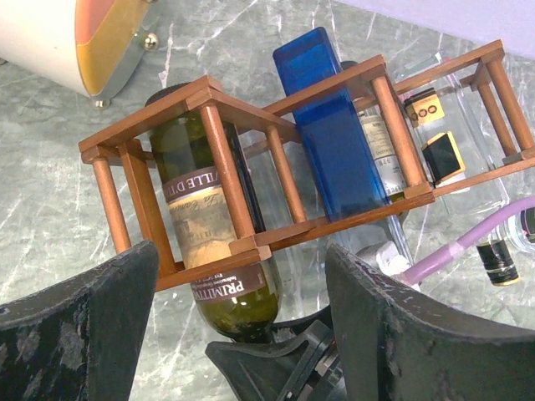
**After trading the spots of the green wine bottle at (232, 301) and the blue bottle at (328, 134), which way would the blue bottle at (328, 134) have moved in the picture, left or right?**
Left

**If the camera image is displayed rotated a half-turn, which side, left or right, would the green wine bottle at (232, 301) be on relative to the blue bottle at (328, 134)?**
Right

